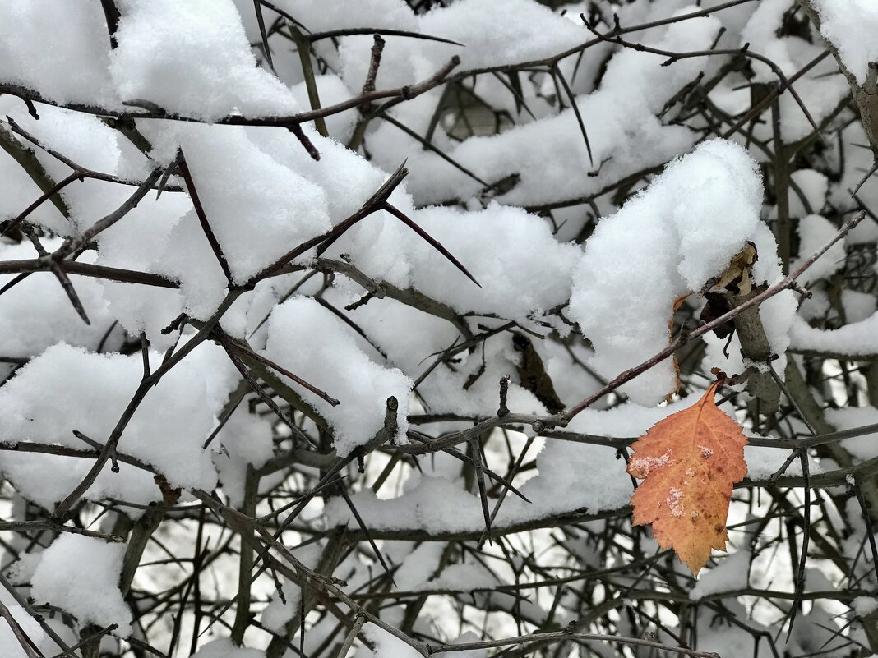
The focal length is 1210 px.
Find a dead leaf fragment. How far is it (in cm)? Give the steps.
Pixel: (689, 478)
Opposite edges: (681, 559), (713, 384)
Apparent span = √((713 - 681)² + (559 - 384)²) = 178 px
Physical span ≈ 6.0 cm
Depth = focal length × physical span / apparent span = 1210 × 6.0 / 178 = 40.8 cm
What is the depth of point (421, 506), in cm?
53.4
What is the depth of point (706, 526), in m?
0.400
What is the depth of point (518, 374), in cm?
51.3
